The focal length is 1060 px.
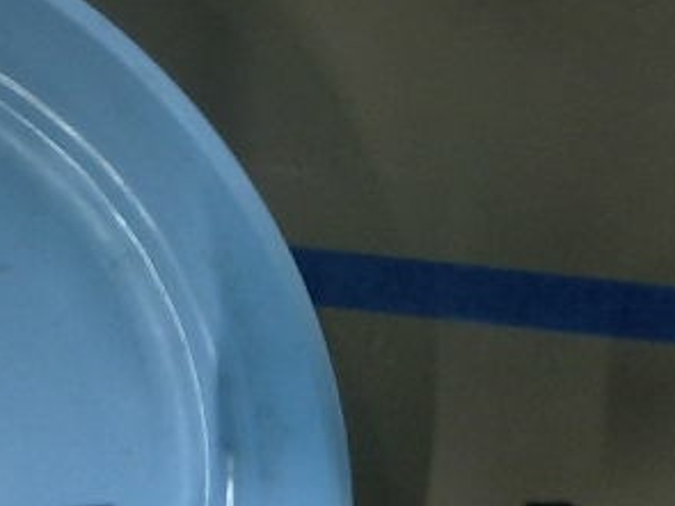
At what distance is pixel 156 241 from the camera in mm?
172

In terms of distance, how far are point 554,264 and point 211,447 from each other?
2.61 inches

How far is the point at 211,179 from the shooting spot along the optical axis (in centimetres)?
15.9

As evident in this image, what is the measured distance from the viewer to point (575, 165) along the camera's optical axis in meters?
0.184

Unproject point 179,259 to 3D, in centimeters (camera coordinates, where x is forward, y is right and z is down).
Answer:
(17.2, -2.6, 0.1)

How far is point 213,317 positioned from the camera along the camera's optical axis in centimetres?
17.4

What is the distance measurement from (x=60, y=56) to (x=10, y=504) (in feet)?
0.256

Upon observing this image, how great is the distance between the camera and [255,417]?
0.578 ft

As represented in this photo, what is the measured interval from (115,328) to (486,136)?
0.071m

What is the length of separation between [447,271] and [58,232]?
0.066 meters

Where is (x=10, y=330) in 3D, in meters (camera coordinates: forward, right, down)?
(0.176, -0.055, 0.013)

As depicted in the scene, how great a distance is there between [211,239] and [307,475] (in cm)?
4.1

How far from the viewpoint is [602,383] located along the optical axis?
191mm

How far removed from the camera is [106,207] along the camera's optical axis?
17.1 centimetres

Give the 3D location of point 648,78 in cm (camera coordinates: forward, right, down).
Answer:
(18.3, 5.3, -3.0)

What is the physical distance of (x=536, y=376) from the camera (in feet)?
0.622

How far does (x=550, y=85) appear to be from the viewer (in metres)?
0.181

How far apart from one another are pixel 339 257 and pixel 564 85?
0.048 meters
